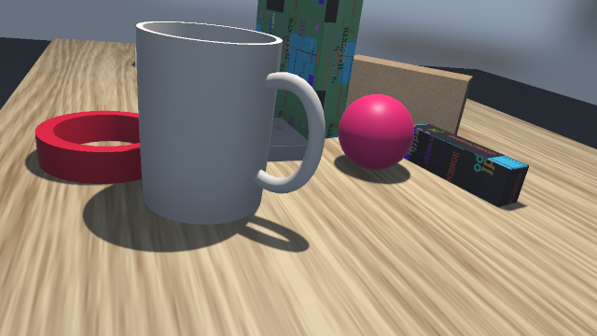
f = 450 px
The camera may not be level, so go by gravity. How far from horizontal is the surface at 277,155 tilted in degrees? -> 90 degrees
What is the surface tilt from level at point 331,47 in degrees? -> 90 degrees
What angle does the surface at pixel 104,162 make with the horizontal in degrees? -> 90 degrees
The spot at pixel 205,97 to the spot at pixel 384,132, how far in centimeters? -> 16.9cm
